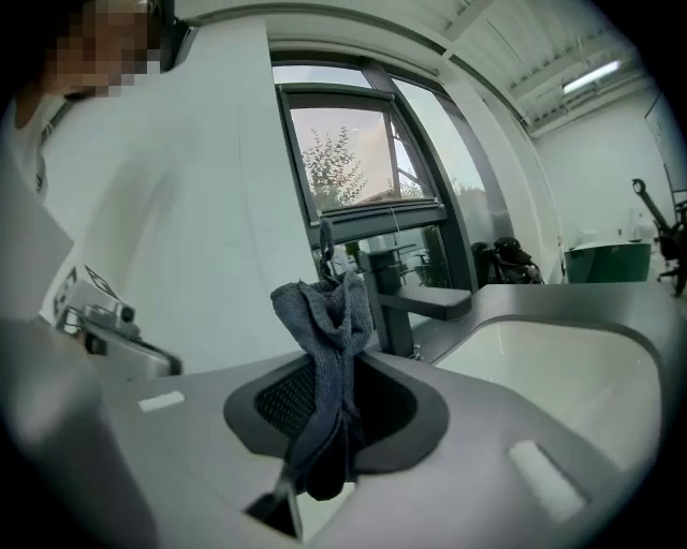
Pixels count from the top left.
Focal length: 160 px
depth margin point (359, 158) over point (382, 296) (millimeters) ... 502
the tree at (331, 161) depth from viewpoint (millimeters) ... 669
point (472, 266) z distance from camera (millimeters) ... 729
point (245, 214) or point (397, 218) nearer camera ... point (245, 214)
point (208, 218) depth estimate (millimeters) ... 242
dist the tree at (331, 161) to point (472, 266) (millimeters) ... 900
